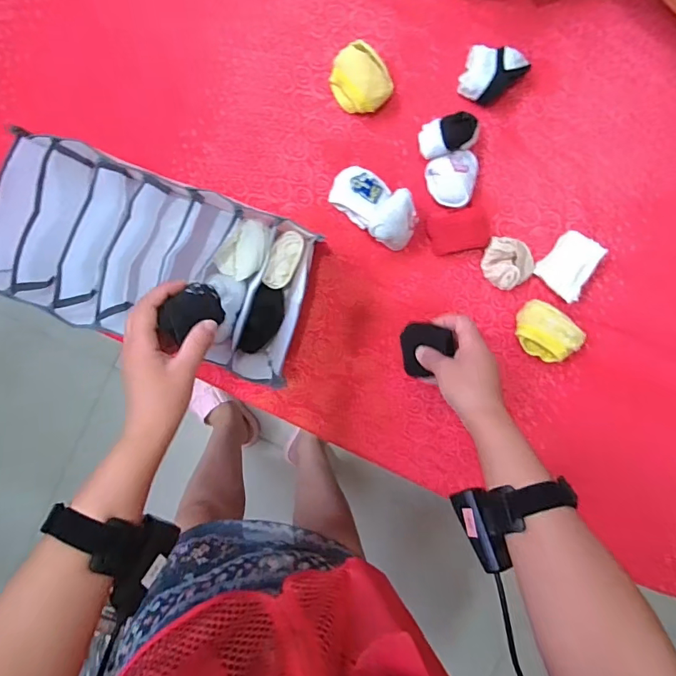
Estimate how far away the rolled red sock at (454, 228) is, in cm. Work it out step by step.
Endpoints: (427, 234), (490, 224)
Physical size ≈ 8.2 cm
Apparent size = sqrt((490 - 427)^2 + (234 - 224)^2) = 64 px
Focal length ≈ 450 px
Distance = focal length * physical size / apparent size = 450 * 8.2 / 64 = 57.7 cm
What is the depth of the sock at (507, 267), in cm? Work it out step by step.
Endpoints: (507, 237), (507, 291)
Physical size ≈ 7.0 cm
Apparent size = 291 - 237 = 54 px
Distance = focal length * physical size / apparent size = 450 * 7.0 / 54 = 58.3 cm
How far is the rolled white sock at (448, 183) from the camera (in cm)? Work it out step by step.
Endpoints: (454, 151), (453, 209)
Physical size ≈ 7.4 cm
Apparent size = sqrt((454 - 453)^2 + (209 - 151)^2) = 58 px
Distance = focal length * physical size / apparent size = 450 * 7.4 / 58 = 57.4 cm
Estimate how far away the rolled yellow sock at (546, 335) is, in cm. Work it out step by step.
Endpoints: (519, 309), (571, 357)
Physical size ≈ 9.0 cm
Apparent size = sqrt((571 - 519)^2 + (357 - 309)^2) = 71 px
Distance = focal length * physical size / apparent size = 450 * 9.0 / 71 = 57.0 cm
